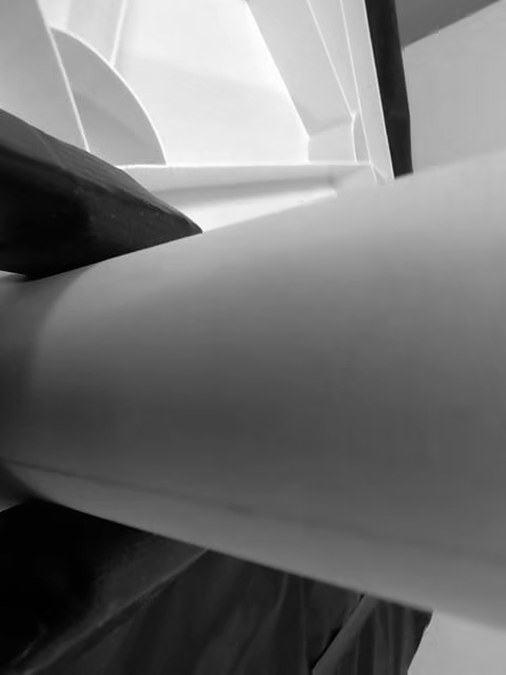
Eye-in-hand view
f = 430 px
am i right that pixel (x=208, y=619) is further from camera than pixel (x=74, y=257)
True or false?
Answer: True.
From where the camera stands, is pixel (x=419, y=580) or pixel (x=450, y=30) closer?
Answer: pixel (x=419, y=580)
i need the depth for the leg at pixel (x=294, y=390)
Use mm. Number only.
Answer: 47
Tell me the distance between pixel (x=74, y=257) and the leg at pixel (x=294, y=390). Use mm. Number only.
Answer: 37
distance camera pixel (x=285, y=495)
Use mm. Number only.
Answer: 49
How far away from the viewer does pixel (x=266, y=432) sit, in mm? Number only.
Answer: 49
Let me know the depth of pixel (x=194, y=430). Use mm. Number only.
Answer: 53
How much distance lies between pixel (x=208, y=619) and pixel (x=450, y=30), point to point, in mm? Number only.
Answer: 596
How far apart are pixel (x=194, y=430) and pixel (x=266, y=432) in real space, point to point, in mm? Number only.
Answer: 10
